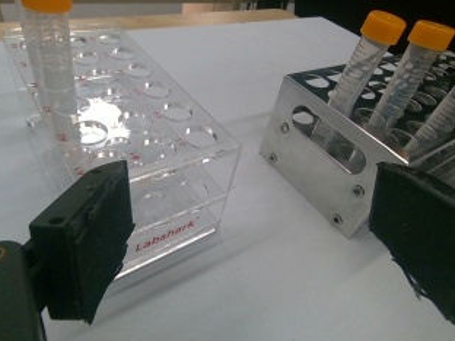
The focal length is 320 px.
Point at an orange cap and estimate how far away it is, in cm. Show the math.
Pixel: (382, 26)
Opposite edges: (367, 19), (400, 36)
Size in the image = sqrt((400 - 367)**2 + (36 - 19)**2) = 37 px
Actual size ~ 2.1 cm
Distance from the camera = focal length * actual size / size in the image = 320 * 2.1 / 37 = 18.2 cm
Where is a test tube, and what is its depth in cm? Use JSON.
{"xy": [430, 37], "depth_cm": 17.4}
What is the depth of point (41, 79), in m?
0.166
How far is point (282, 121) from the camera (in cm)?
23.8
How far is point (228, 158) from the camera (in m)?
0.158
